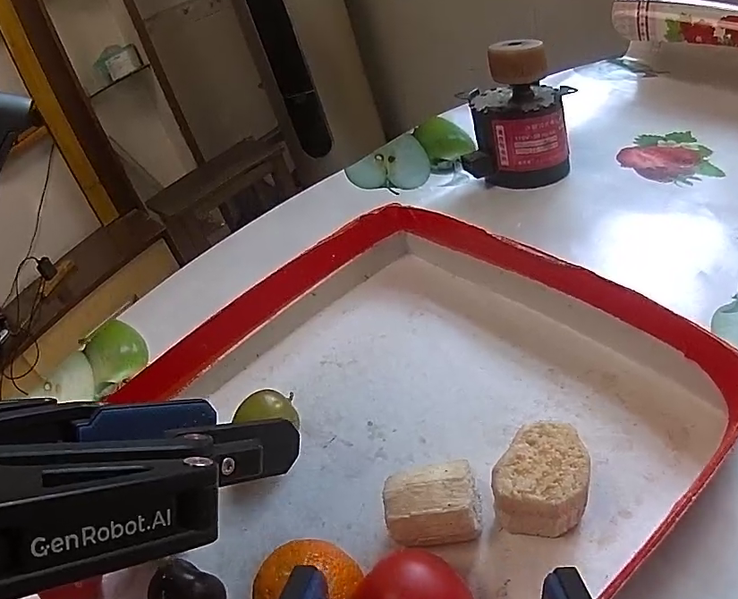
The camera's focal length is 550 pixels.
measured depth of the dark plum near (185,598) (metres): 0.150
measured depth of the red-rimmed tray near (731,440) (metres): 0.130
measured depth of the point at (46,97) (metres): 1.574
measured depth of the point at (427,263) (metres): 0.285
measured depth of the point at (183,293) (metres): 0.315
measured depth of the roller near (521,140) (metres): 0.315
